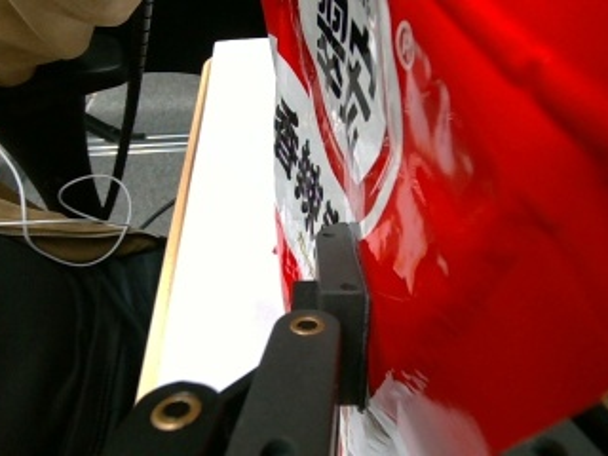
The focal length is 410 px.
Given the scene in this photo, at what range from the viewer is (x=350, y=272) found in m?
0.088

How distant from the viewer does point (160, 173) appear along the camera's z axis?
128.8 cm

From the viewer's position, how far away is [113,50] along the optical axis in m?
0.404

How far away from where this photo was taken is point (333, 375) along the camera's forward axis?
62 mm

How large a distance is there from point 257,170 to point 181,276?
0.103 meters

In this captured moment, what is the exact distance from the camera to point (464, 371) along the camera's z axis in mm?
57

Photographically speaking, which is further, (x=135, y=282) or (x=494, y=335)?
(x=135, y=282)

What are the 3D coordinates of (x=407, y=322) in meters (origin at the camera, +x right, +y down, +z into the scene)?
(0.018, 0.016, 0.070)

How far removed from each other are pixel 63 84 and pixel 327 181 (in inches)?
14.51

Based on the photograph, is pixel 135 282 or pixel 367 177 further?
pixel 135 282

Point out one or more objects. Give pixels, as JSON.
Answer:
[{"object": "red film", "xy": [502, 236]}]

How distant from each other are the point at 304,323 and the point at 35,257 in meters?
0.311

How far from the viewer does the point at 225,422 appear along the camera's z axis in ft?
0.200

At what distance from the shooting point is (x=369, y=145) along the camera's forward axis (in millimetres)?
83

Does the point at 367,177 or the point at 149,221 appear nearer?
the point at 367,177

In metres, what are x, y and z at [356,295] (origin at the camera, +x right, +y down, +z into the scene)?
(0.010, 0.013, 0.082)

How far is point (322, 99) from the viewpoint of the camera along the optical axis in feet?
0.371

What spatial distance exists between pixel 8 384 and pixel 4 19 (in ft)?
0.832
